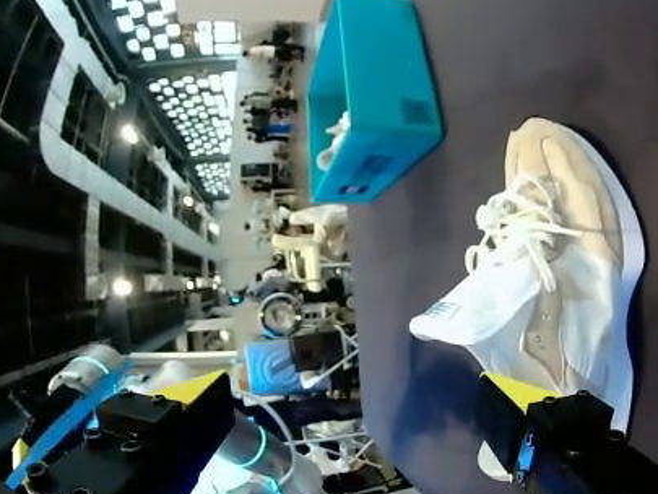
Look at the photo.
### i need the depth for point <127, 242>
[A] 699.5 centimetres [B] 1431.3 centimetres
A

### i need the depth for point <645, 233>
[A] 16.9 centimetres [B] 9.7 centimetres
A

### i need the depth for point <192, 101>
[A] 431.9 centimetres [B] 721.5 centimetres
B

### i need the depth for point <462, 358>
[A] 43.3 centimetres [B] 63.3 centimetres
A

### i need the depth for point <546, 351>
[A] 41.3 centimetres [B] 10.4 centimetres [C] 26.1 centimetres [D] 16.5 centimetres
D

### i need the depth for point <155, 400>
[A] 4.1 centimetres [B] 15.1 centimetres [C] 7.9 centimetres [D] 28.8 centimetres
C

